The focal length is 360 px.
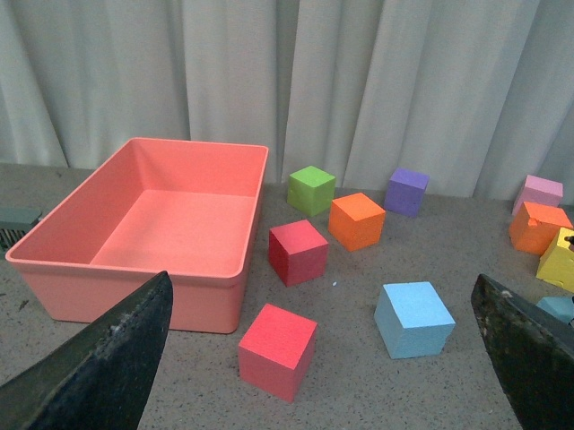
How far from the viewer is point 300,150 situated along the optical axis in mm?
701

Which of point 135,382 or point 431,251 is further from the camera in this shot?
point 431,251

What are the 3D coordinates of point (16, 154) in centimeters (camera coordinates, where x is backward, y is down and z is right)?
(-75.3, -14.0, -57.3)

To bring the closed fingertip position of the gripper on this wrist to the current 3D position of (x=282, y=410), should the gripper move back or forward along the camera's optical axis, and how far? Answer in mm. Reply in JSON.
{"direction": "forward", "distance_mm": 248}

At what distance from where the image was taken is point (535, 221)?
0.562 meters

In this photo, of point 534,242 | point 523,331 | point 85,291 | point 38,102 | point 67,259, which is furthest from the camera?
point 38,102

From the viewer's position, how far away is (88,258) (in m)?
0.500

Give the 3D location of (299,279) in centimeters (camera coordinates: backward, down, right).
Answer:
(-49.4, 8.2, 1.8)

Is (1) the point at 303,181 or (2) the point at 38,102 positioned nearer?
(1) the point at 303,181

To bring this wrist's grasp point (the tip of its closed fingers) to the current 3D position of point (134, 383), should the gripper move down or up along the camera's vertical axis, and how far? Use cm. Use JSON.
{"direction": "down", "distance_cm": 1.9}

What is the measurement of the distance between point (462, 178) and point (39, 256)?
2.362 feet

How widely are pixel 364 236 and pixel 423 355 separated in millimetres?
204

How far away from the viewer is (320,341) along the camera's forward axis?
0.421m

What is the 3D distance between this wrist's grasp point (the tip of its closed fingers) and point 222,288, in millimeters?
278

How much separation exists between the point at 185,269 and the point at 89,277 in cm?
15.5

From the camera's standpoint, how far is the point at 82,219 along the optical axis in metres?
0.486

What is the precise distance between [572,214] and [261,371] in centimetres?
70.9

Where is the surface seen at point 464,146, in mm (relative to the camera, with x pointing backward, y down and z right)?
(-678, -141, 339)

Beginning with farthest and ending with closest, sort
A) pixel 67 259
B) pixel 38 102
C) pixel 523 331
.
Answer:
pixel 38 102 > pixel 67 259 > pixel 523 331

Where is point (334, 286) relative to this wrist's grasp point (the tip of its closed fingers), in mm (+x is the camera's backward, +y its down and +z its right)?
(-398, 74, 56)

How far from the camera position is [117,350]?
7.2cm

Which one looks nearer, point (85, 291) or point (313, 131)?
point (85, 291)

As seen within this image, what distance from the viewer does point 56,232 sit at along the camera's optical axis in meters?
0.432

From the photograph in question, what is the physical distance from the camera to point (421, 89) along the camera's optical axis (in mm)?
643

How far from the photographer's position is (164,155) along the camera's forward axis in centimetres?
64.5

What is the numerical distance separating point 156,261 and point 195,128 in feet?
0.982

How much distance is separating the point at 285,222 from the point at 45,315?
369mm
